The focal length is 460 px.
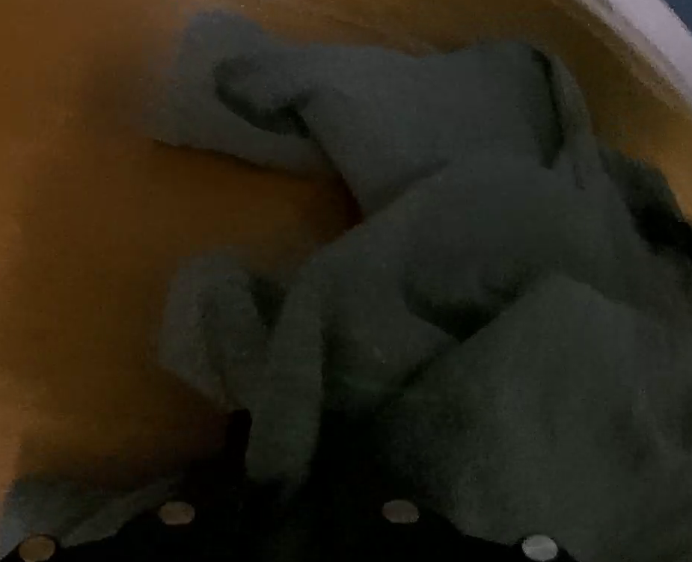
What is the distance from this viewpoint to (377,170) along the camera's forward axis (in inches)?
6.46

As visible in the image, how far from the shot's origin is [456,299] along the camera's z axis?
147mm

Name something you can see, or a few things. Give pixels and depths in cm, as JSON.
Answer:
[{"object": "grey-green fleece garment", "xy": [486, 267], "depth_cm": 15.2}]

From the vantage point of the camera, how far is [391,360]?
0.127 metres

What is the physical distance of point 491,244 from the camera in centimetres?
15.5

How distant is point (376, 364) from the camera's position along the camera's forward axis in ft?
0.412

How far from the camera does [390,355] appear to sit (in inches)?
4.99

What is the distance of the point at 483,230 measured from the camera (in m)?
0.156
